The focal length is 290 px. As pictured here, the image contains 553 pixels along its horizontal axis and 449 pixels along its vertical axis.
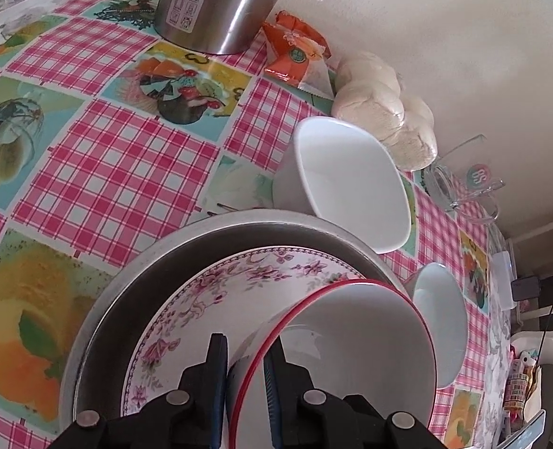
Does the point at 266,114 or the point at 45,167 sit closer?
the point at 45,167

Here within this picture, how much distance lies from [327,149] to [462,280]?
11.54 inches

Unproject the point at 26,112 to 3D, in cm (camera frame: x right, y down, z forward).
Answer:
(-20.1, -10.6, 16.3)

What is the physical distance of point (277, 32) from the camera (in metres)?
0.294

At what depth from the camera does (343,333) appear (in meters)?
0.147

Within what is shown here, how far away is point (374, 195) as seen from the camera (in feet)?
0.805

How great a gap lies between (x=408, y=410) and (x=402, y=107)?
0.297 meters

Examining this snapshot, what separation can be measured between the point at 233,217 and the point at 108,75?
200 millimetres

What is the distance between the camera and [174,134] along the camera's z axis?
222mm

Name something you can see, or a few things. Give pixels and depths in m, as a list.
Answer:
- floral plate (197, 292): 0.134 m
- pan (118, 292): 0.108 m

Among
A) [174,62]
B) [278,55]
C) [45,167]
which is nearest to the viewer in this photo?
[45,167]

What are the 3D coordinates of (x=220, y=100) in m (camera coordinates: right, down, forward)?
(-0.051, -0.121, 0.259)

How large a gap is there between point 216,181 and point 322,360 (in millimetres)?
151

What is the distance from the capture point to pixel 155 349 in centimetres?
11.7

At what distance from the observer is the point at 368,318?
0.456 feet

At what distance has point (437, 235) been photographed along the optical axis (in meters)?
0.356

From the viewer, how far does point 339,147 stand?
0.241 metres

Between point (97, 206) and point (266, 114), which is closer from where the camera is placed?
point (97, 206)
